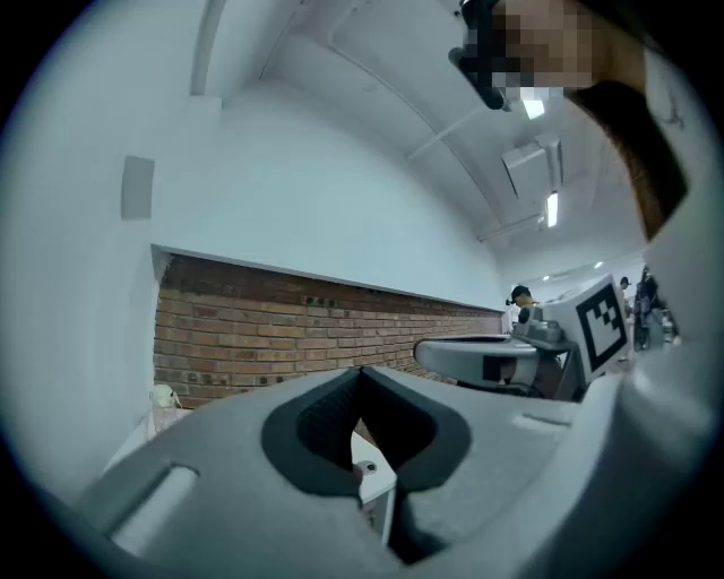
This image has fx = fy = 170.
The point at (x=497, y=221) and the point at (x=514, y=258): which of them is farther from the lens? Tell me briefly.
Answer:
The point at (x=514, y=258) is the farther one.
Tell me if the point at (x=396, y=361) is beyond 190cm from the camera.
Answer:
No
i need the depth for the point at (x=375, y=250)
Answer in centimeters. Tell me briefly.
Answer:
It's roughly 110cm from the lens.
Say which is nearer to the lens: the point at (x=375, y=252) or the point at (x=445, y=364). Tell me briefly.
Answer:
The point at (x=445, y=364), I think.
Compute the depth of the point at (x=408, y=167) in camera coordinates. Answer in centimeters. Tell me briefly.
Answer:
That's 177cm.
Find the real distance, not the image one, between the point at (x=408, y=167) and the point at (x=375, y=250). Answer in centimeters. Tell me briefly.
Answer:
They're about 145cm apart.
